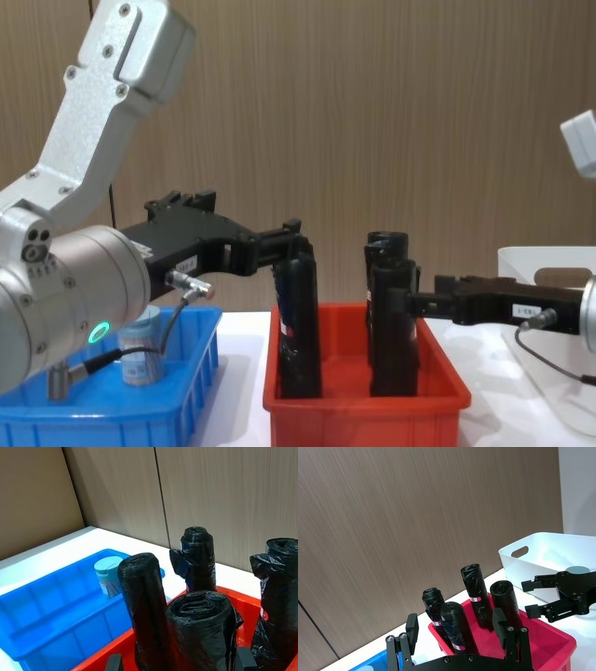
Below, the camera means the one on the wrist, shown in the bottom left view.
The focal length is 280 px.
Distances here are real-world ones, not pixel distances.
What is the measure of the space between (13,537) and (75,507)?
0.213 metres

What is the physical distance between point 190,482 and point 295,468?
0.211 meters

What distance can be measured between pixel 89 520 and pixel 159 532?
1.134 ft

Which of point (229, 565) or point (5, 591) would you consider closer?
point (229, 565)

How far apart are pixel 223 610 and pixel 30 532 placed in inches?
31.60

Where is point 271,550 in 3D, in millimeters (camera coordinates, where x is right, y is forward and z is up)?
(115, 253, 8)

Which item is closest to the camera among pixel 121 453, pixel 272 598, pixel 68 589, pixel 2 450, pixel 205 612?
pixel 205 612

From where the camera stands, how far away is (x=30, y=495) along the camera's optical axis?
33.16 inches

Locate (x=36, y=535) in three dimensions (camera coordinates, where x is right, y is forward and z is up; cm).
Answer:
(-34.0, 88.0, 6.9)

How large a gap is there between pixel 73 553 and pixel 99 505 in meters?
0.183

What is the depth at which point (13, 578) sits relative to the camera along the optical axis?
0.693 meters

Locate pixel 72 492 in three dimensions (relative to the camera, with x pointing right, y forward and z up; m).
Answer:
(-0.245, 0.923, 0.213)

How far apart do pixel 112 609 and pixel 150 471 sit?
1.191ft

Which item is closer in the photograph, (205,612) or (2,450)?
(205,612)

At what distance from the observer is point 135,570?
0.860ft

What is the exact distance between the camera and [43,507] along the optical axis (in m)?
0.873

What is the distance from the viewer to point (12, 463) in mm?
794

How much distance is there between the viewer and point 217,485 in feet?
1.679

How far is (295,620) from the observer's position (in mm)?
256

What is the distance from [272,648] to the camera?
0.274 m

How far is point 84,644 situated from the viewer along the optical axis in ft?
1.244

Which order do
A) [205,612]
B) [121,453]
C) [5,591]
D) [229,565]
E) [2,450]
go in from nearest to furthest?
[205,612] < [229,565] < [5,591] < [121,453] < [2,450]

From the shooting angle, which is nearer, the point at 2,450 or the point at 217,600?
the point at 217,600
